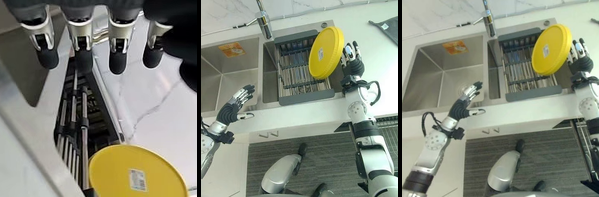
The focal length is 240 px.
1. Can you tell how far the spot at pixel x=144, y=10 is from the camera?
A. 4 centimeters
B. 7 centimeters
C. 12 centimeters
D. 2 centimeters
B. 7 centimeters
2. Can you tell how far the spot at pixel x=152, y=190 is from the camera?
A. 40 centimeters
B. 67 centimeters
A. 40 centimeters
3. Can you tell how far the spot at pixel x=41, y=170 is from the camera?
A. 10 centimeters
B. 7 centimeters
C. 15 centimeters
A. 10 centimeters
